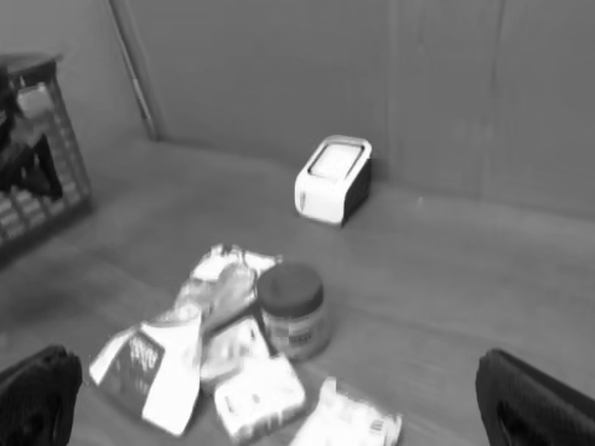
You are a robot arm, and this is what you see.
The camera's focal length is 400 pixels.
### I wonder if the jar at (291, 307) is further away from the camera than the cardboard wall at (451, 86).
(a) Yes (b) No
(b)

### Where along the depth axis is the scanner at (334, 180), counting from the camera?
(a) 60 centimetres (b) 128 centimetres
(a)

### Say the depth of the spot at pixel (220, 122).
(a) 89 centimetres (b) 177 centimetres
(a)

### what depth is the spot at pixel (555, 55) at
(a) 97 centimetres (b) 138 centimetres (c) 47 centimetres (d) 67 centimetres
(c)

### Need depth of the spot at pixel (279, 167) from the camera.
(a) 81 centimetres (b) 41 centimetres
(a)

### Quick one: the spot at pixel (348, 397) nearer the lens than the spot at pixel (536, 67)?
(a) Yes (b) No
(a)

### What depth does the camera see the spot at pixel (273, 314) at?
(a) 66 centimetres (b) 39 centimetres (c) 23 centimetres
(b)

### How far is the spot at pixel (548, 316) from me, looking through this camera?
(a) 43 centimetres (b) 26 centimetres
(a)

